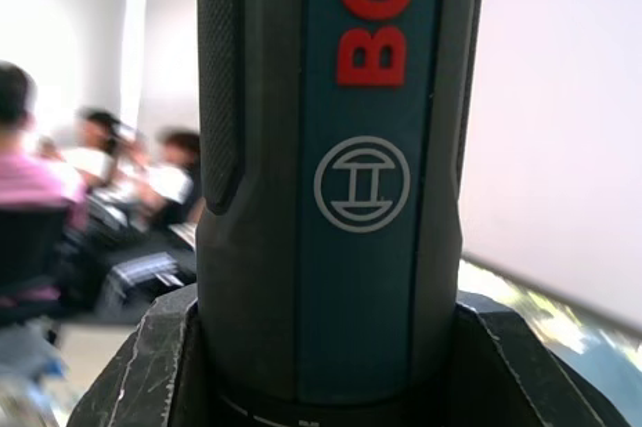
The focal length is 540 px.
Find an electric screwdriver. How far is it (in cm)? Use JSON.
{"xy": [339, 13], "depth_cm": 5.9}
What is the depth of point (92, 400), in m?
0.065
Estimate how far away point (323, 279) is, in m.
0.066
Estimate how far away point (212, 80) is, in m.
0.065
